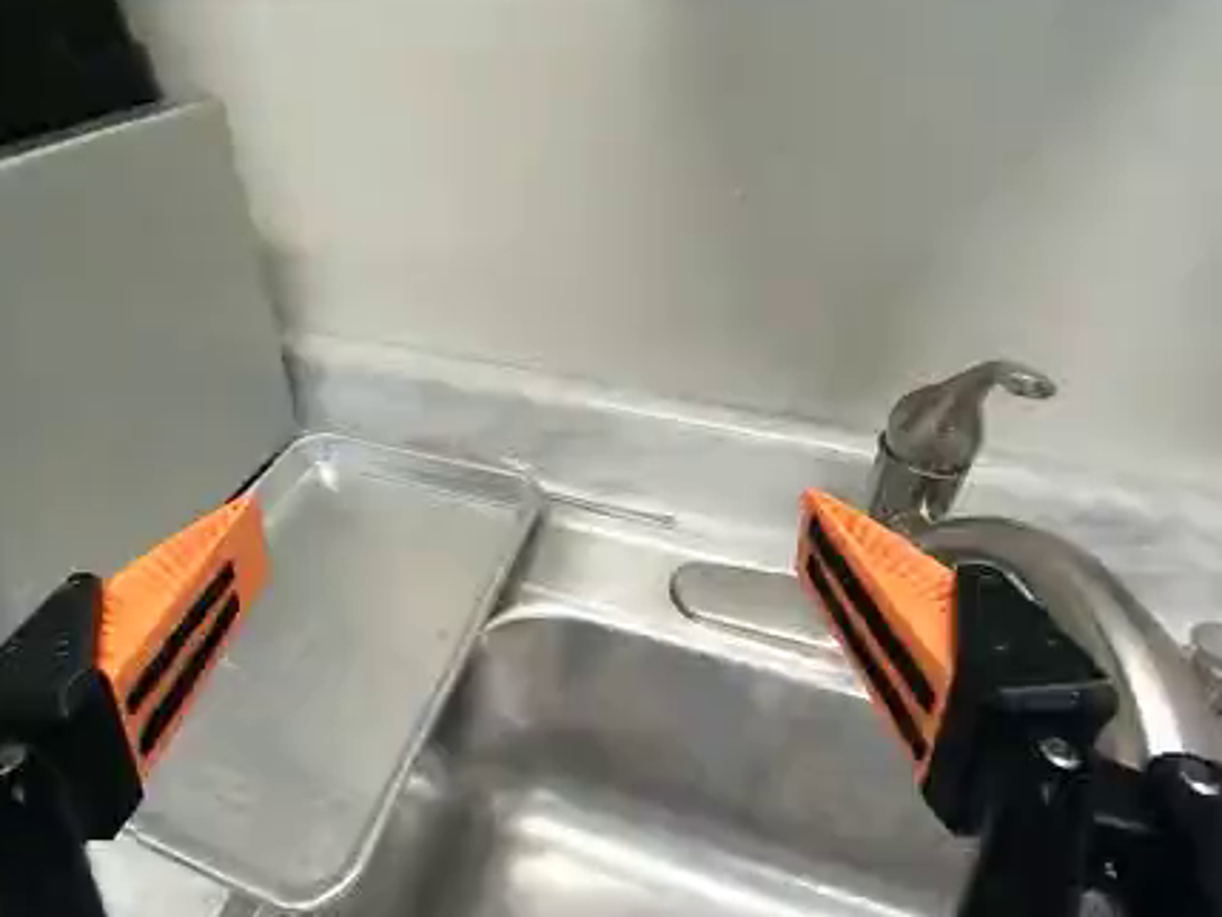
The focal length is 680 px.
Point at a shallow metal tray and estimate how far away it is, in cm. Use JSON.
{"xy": [391, 542], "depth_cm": 54.9}
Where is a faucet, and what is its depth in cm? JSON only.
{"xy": [930, 448], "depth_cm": 37.6}
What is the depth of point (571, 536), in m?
0.554
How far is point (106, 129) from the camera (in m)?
0.392
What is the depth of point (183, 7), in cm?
51.8
